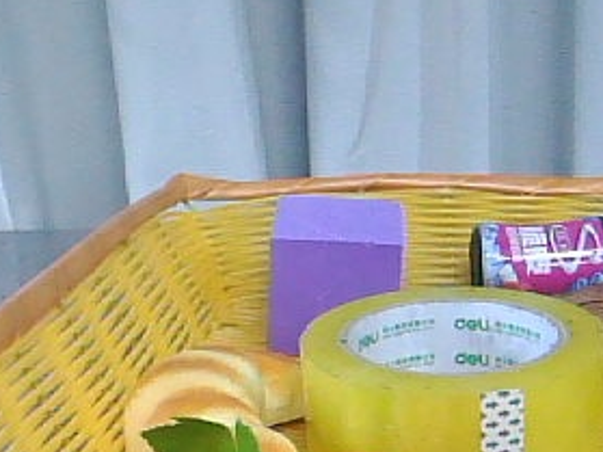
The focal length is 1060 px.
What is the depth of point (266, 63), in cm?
72.7
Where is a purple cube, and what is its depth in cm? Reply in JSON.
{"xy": [338, 247], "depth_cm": 46.6}
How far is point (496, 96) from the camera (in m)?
0.718
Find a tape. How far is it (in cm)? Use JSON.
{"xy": [467, 379], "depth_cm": 34.0}
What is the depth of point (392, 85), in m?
0.709
